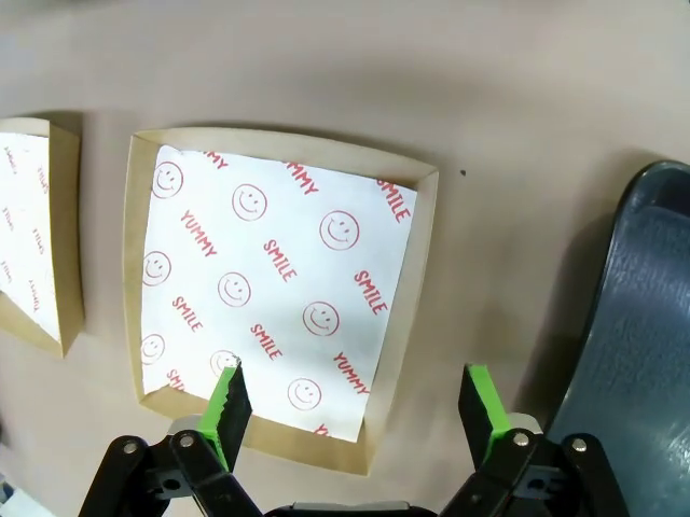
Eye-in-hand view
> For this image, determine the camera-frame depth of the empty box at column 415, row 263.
6.6 inches.
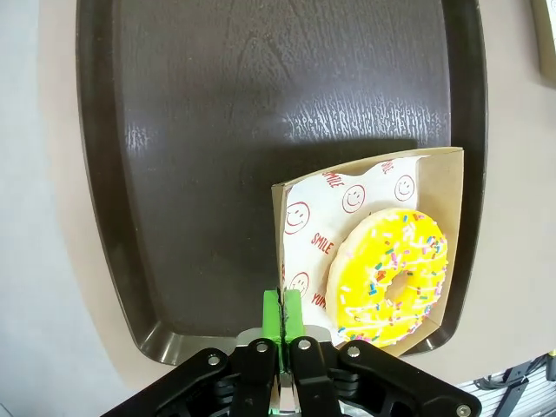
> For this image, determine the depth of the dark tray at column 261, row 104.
8.1 inches.
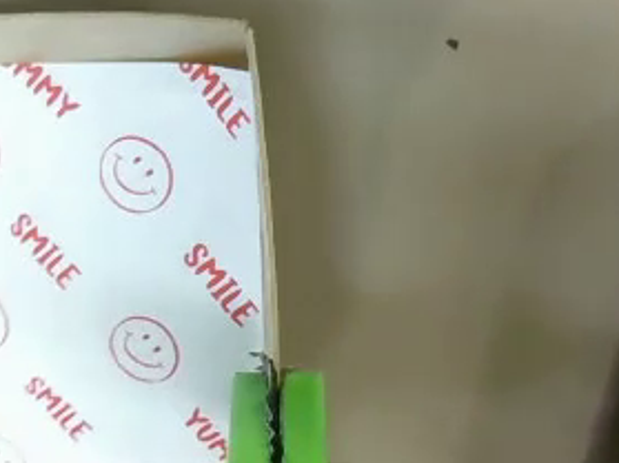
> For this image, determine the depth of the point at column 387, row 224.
7.0 inches.
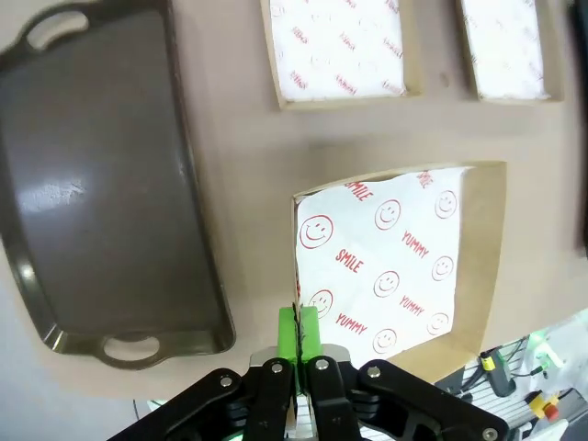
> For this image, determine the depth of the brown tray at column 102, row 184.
12.0 inches.
